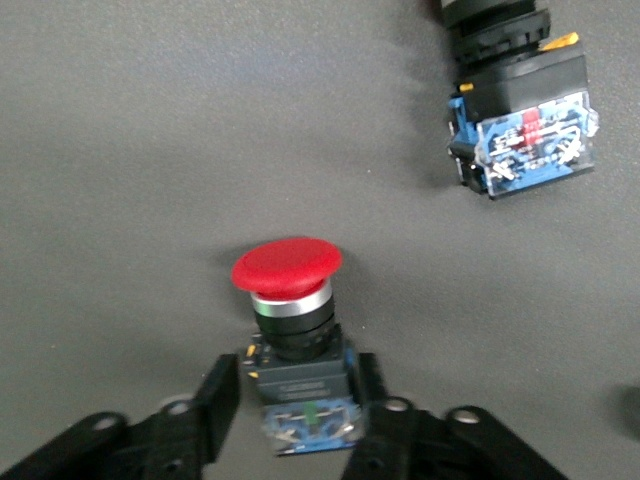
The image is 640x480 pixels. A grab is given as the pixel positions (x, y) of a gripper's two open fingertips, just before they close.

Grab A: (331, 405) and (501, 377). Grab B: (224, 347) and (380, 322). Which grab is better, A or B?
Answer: B

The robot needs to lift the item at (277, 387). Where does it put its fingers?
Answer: [[226, 339], [376, 324]]

